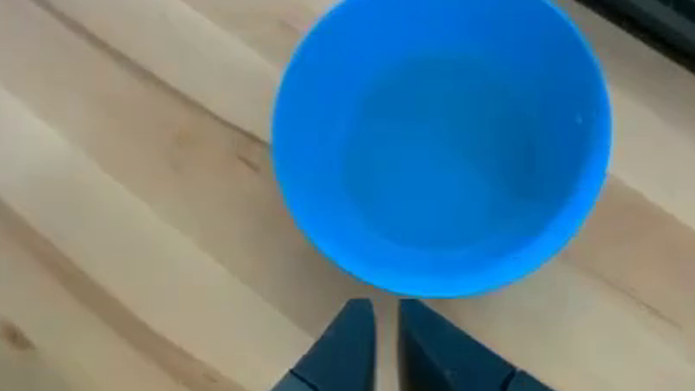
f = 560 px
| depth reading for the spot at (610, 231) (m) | 0.233 |
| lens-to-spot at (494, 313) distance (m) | 0.236 |
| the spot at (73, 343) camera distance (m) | 0.264 |
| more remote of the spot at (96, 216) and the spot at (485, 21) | spot at (96, 216) |
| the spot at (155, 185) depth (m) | 0.267 |
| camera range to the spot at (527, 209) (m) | 0.237 |
